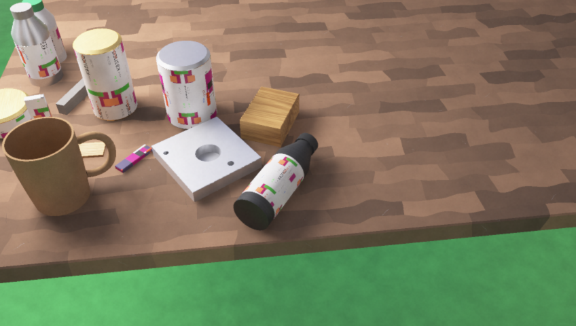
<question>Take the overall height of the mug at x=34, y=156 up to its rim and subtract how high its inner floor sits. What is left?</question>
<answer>about 10 centimetres</answer>
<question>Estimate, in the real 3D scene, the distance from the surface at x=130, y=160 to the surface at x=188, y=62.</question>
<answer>about 16 centimetres</answer>
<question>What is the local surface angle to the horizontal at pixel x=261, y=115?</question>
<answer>about 0 degrees</answer>
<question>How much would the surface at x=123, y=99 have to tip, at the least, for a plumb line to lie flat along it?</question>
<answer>about 0 degrees</answer>
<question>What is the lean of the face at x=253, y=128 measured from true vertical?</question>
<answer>about 0 degrees</answer>
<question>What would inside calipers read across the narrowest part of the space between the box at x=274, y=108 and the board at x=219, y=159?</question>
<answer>about 1 centimetre</answer>
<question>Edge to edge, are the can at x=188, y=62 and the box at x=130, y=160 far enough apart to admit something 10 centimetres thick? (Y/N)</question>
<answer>N</answer>
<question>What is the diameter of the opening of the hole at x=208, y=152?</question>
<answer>about 4 centimetres</answer>
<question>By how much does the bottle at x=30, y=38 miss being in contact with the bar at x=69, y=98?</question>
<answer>about 5 centimetres</answer>
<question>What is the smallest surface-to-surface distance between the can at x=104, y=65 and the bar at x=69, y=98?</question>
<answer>about 3 centimetres</answer>
